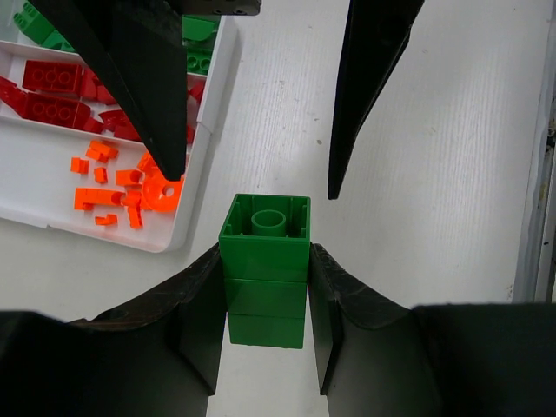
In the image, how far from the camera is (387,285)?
33.6cm

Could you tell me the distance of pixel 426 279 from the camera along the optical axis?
332 millimetres

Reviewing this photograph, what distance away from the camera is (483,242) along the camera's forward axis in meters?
0.33

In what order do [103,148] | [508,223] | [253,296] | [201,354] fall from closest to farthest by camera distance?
[201,354], [253,296], [508,223], [103,148]

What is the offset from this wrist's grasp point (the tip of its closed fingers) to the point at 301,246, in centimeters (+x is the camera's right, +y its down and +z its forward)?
(1.3, -0.5, -3.0)

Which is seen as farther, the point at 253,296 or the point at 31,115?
the point at 31,115

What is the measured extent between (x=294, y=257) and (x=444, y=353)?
0.09m

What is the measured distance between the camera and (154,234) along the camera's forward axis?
0.37 metres

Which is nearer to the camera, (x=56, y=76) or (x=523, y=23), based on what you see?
(x=523, y=23)

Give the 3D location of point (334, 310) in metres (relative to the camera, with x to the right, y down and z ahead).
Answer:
(0.012, 0.022, 0.076)

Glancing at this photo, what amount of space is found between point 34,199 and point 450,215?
453 mm

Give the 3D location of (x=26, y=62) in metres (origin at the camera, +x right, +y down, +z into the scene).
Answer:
(-0.280, -0.166, 0.371)

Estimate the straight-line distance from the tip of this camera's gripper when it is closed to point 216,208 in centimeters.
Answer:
22.4

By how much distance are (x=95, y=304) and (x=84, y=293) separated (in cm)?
1.9

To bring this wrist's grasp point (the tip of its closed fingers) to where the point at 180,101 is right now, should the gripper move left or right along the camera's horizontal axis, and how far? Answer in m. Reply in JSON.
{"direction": "left", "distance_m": 0.042}

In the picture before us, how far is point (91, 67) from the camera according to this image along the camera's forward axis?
122mm

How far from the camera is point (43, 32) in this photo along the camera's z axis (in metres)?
0.37

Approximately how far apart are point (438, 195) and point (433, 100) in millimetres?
98

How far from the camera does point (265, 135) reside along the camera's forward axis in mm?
365

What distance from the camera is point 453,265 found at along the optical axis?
330 millimetres

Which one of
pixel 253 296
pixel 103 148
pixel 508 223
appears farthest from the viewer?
pixel 103 148

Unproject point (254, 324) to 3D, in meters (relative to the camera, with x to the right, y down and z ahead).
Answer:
(-0.011, 0.046, 0.141)

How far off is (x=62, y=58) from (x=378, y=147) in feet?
1.17

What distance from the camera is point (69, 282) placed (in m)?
0.38

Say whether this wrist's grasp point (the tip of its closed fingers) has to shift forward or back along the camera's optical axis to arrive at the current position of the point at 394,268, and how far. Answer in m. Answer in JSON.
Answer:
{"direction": "forward", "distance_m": 0.187}

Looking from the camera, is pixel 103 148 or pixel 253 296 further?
pixel 103 148
